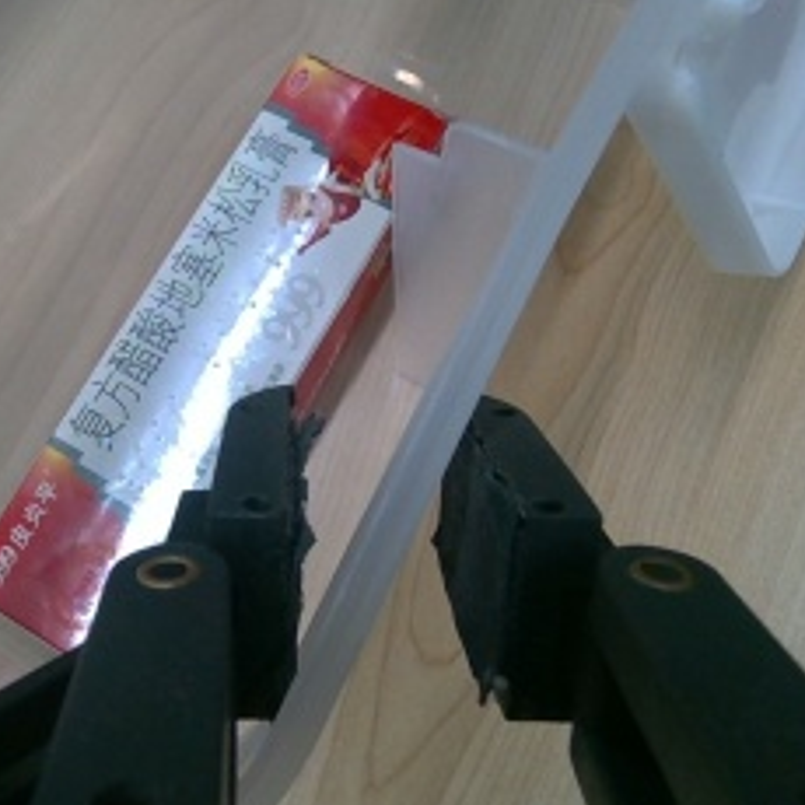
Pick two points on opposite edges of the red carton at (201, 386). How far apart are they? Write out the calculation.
Physical span ≈ 14.4 cm
Edges: (43, 634), (390, 92)
Span in the image = √((390 - 43)² + (634 - 92)²) = 644 px
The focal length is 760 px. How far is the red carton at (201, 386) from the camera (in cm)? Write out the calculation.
Distance from the camera = focal length × physical span / span in the image = 760 × 14.4 / 644 = 17.0 cm
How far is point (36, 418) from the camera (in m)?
0.193
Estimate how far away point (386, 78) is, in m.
0.209
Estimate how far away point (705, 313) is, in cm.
18.4
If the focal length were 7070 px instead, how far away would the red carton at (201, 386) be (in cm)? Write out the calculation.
Distance from the camera = focal length × physical span / span in the image = 7070 × 14.4 / 644 = 158.1 cm
